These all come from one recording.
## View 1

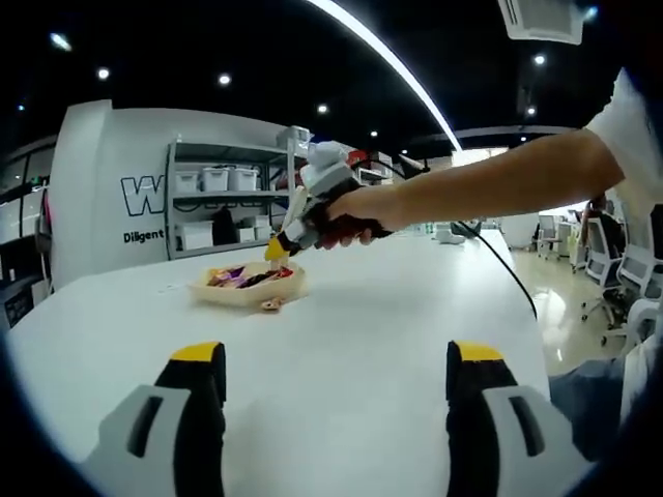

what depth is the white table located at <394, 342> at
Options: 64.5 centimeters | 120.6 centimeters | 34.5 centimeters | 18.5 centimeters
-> 18.5 centimeters
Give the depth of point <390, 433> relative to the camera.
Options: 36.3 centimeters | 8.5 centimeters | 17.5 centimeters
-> 8.5 centimeters
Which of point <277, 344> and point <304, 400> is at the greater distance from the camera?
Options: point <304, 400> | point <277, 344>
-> point <277, 344>
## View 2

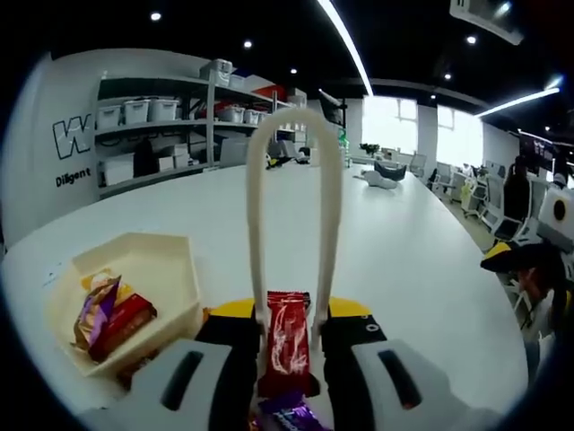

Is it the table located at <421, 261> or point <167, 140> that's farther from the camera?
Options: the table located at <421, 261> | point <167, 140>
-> point <167, 140>
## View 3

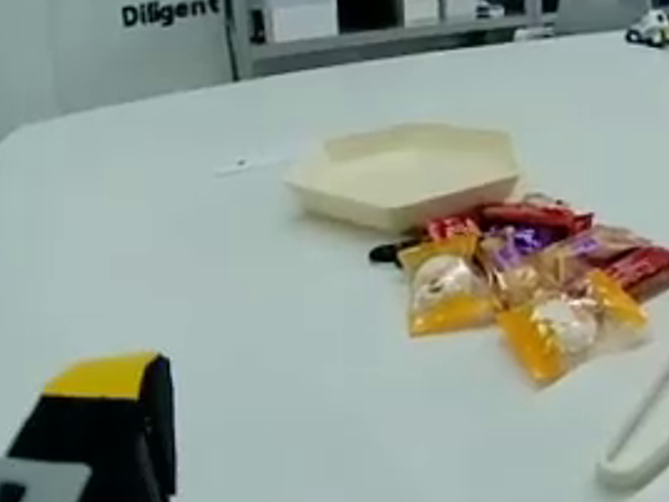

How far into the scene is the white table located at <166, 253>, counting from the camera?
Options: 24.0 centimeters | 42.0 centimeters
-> 42.0 centimeters
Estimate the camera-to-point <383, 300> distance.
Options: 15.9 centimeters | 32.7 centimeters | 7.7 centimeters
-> 32.7 centimeters
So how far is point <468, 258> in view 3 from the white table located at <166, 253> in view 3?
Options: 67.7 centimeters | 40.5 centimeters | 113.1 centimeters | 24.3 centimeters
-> 24.3 centimeters
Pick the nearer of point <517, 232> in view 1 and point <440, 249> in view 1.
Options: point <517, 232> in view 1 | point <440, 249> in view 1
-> point <440, 249> in view 1
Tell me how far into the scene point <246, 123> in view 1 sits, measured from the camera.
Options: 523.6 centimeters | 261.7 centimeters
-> 261.7 centimeters
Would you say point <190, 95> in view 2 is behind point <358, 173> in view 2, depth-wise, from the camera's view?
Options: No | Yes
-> Yes
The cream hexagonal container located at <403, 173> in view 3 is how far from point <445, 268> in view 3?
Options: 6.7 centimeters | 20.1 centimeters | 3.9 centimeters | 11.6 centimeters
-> 20.1 centimeters
